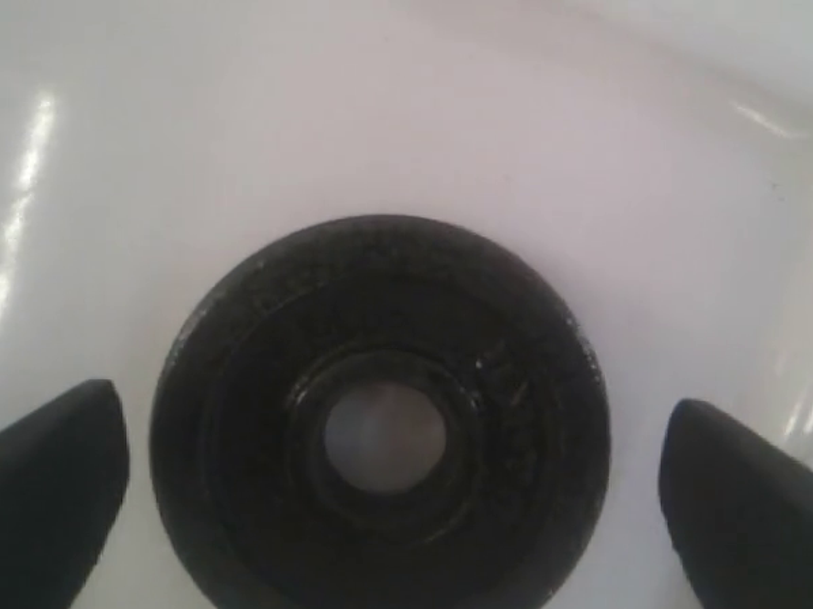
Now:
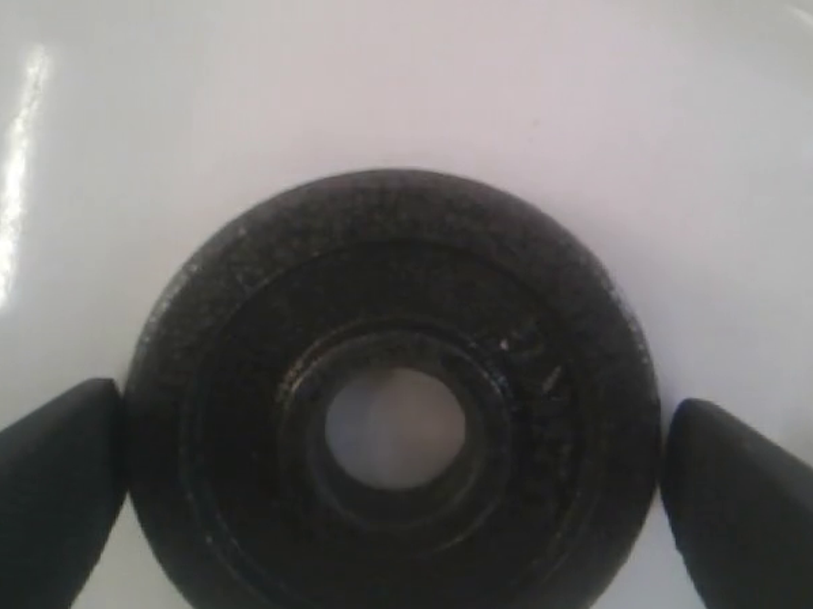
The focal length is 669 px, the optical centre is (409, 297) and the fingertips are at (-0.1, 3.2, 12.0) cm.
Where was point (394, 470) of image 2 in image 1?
[383, 477]
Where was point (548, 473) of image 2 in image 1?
[515, 476]
